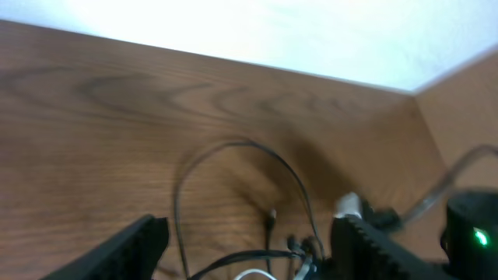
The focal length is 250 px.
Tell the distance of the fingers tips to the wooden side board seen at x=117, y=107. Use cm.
about 35 cm
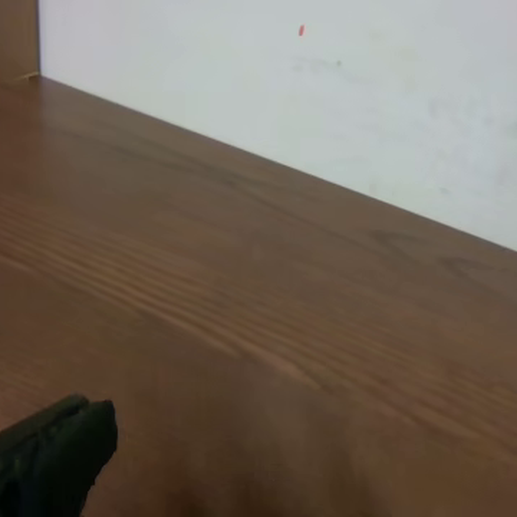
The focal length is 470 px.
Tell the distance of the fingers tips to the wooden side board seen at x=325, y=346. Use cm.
about 27 cm
